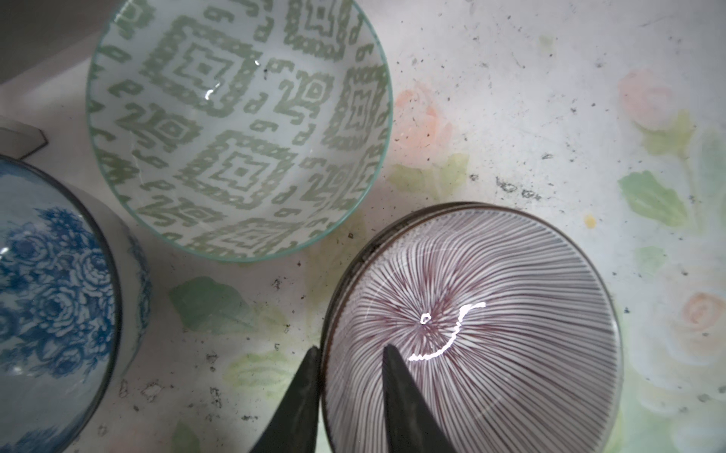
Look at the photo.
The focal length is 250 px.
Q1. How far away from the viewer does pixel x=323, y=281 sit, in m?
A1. approx. 0.156 m

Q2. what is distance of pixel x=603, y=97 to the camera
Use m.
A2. approx. 0.170 m

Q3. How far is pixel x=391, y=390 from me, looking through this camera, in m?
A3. approx. 0.080 m

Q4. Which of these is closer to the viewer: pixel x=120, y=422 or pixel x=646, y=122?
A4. pixel x=120, y=422

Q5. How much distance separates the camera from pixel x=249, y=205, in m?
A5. approx. 0.137 m

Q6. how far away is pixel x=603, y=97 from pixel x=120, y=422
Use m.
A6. approx. 0.356 m

